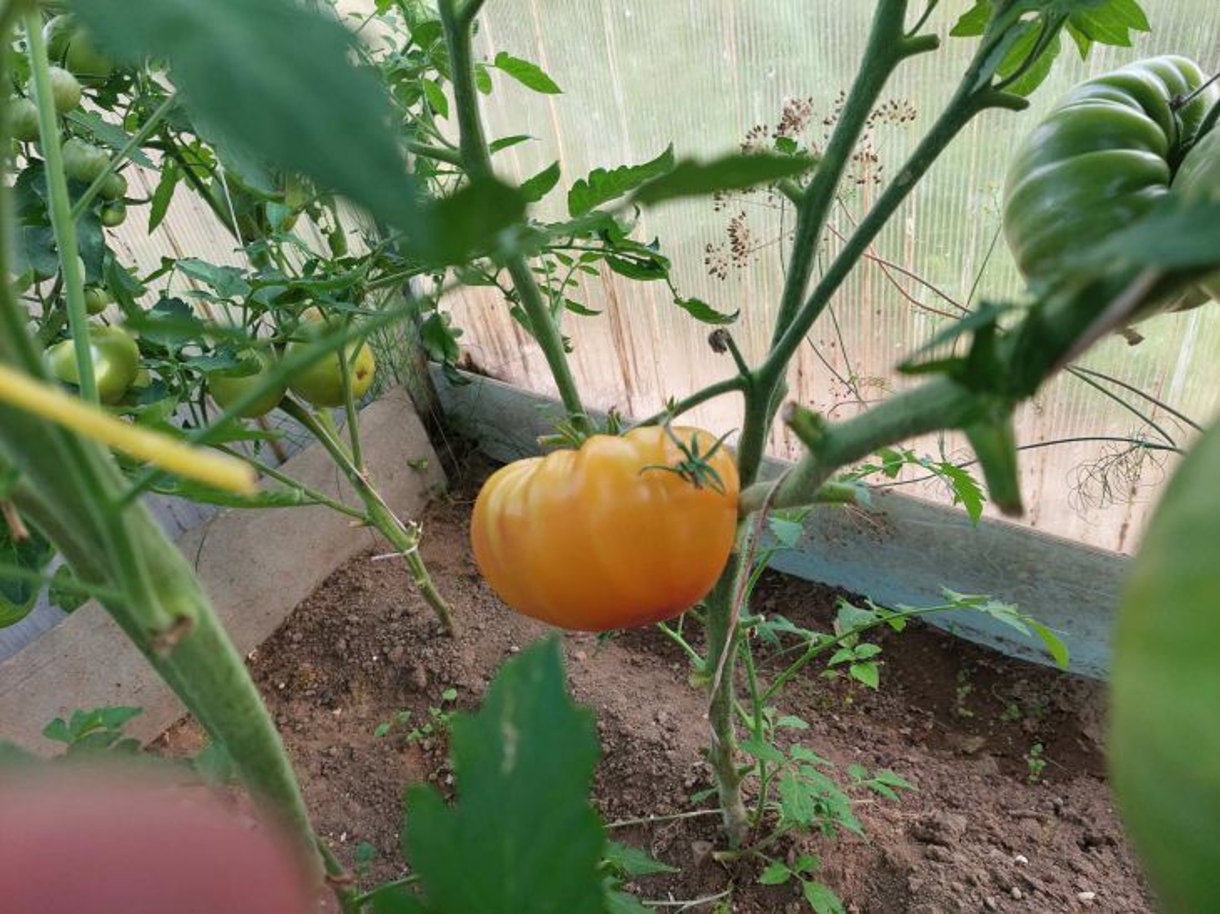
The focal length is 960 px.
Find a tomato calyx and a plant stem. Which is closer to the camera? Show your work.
Tomato calyx: at (694, 462), depth: about 44.1 cm
Plant stem: at (61, 208), depth: about 31.5 cm
Compare the depths: 31.5 < 44.1
Closer: plant stem
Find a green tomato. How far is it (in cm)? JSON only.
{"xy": [104, 358], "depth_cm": 67.1}
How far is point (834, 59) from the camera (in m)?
0.907
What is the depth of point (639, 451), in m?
0.462
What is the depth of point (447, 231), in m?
0.216
